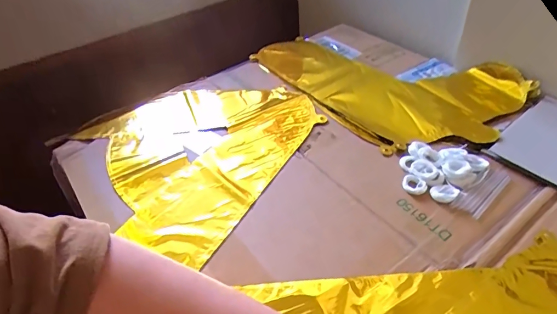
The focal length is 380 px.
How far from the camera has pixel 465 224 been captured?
0.39 meters

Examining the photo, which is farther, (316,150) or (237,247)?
(316,150)

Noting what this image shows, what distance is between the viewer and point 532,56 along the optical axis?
2.276 ft

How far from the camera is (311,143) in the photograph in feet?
1.63

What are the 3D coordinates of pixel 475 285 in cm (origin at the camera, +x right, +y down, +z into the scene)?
(17.8, 11.5, 33.9)

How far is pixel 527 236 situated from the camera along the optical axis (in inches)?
14.77

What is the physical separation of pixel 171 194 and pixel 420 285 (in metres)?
0.29

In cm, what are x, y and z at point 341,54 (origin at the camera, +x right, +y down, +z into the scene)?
(11.7, -19.0, 69.3)

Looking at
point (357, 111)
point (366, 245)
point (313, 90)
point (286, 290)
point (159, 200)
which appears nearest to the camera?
point (286, 290)

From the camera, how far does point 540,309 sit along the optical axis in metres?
0.32

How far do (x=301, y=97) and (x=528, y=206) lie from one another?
322 millimetres

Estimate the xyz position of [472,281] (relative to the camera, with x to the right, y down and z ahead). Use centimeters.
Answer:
(17.6, 11.3, 34.1)

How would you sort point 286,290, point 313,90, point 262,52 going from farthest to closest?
point 262,52
point 313,90
point 286,290

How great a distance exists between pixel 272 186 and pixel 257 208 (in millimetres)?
35

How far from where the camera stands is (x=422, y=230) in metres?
0.39

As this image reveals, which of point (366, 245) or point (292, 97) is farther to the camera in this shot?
point (292, 97)

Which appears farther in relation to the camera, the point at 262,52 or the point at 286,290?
the point at 262,52

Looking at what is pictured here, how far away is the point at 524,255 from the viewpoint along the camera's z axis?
1.170 feet

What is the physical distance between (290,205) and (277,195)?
22 millimetres

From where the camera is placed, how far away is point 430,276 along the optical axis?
347 mm

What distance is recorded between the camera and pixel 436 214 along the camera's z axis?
401 mm

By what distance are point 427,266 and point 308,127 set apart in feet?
0.79

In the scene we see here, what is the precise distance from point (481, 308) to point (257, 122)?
34.3cm
